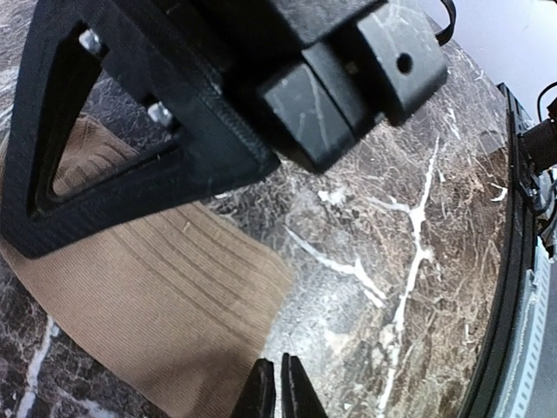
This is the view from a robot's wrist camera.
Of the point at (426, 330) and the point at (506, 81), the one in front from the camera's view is the point at (426, 330).
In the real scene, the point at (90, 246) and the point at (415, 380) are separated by 0.19 m, point to point.
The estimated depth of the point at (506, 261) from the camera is 0.22 m.
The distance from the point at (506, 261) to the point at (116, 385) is 0.31 m.
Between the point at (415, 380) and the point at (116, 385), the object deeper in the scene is the point at (415, 380).
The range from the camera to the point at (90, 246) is 0.11 m.
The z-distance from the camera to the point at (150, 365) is 0.10 m.
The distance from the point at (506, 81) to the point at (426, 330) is 0.56 m.
